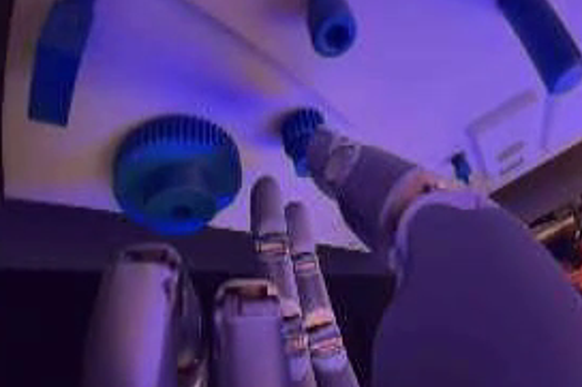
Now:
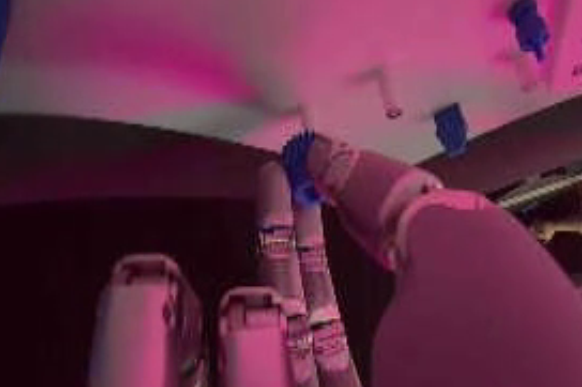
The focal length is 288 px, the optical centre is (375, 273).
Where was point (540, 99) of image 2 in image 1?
[489, 187]
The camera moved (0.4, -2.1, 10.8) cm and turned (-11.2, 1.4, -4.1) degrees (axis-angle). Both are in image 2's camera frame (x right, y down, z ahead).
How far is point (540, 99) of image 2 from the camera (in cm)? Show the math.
In image 1: (489, 187)
Lens distortion: too large to triangulate
Estimated depth: about 18.6 cm
